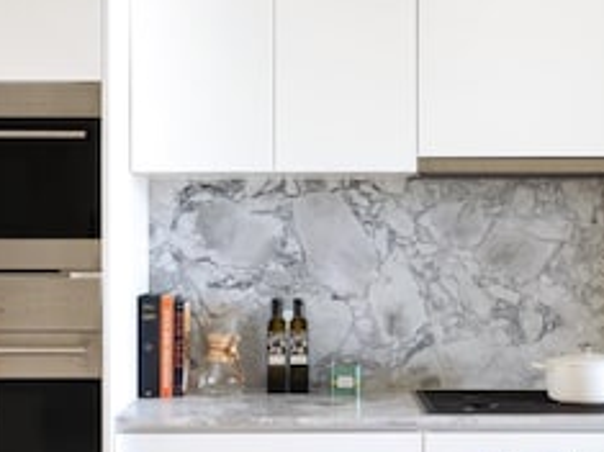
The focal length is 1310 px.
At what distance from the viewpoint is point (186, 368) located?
3.57 metres

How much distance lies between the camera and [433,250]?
369cm

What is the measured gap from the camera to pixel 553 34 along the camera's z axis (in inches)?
129

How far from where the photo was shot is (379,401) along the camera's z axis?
133 inches

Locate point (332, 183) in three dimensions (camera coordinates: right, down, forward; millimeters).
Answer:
(88, -120, 3694)

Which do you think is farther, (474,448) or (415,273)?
(415,273)

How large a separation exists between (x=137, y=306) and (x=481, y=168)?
3.16 ft

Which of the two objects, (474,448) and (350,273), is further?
(350,273)

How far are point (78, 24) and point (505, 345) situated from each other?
1485 millimetres

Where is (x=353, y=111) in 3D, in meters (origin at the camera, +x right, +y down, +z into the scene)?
(0.13, -0.29, 3.30)

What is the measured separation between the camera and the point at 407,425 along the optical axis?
10.0 ft

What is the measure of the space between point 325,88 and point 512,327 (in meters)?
0.91

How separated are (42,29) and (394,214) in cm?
115

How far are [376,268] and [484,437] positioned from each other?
78 centimetres

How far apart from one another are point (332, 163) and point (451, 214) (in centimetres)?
53

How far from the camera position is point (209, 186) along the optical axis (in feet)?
12.1

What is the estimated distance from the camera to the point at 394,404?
3311mm

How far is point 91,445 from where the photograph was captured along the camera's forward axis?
9.89 ft

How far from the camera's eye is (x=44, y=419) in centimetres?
302

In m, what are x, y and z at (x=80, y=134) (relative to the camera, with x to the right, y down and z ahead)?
(-0.51, -0.21, 3.04)
